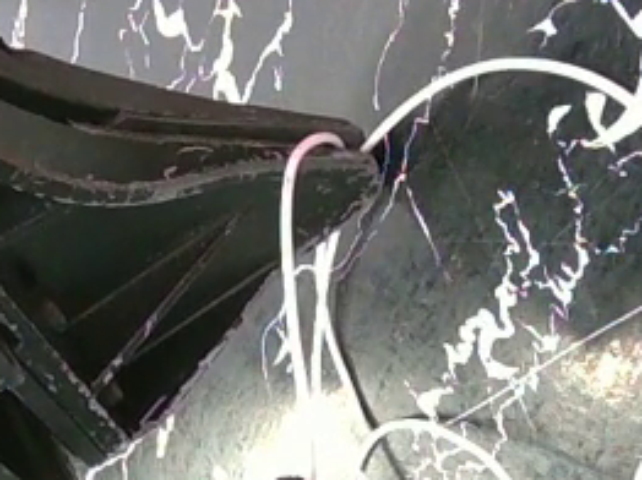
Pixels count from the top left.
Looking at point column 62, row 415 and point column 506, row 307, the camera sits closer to point column 62, row 415.
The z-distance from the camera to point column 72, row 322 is 17.1cm.
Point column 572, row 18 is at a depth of 17.8cm.
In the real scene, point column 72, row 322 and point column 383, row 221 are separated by 7.9cm, point to point.
